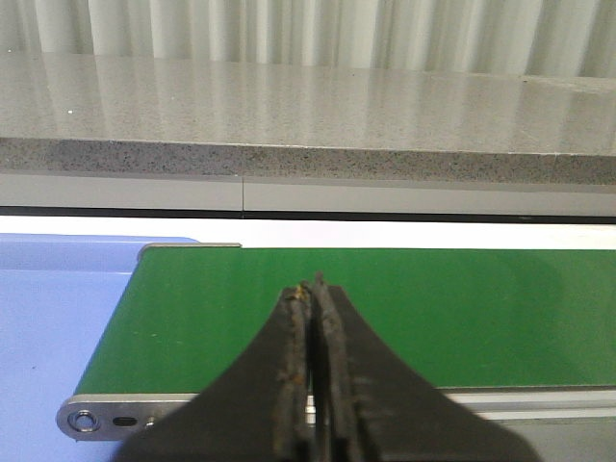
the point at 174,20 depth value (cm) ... 103.1
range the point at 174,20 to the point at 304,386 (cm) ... 108.6
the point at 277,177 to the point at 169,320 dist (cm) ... 28.4
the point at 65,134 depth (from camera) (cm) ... 53.6
